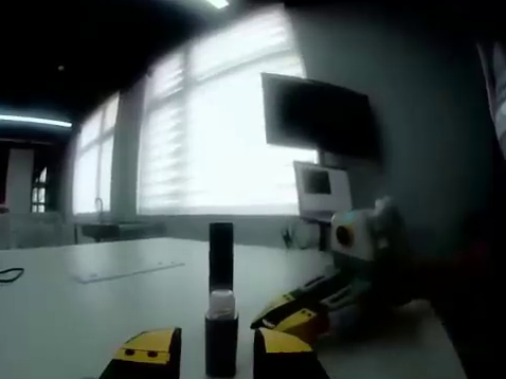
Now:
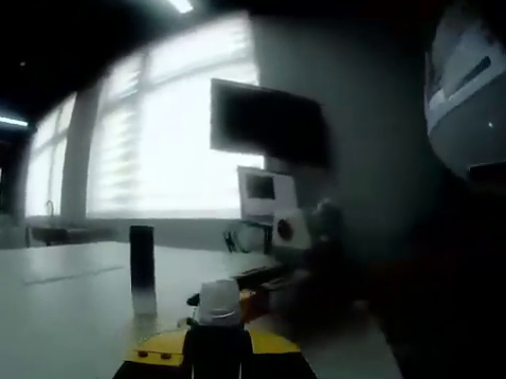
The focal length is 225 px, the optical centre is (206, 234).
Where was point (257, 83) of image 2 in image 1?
[304, 75]
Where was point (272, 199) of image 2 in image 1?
[328, 194]
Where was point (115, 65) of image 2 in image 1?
[158, 63]
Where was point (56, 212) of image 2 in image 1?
[106, 208]
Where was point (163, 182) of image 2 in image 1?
[216, 178]
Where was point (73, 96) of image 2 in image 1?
[116, 96]
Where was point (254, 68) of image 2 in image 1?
[299, 60]
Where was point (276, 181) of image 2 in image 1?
[331, 176]
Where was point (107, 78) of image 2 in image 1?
[150, 77]
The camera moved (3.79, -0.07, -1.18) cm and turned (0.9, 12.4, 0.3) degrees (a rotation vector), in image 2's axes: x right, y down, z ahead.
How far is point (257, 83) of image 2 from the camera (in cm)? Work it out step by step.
In image 1: (304, 75)
Lens distortion: too large to triangulate
Estimated depth ≈ 123.9 cm
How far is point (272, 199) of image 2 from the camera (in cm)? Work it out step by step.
In image 1: (328, 194)
Lens distortion: too large to triangulate
Estimated depth ≈ 105.6 cm
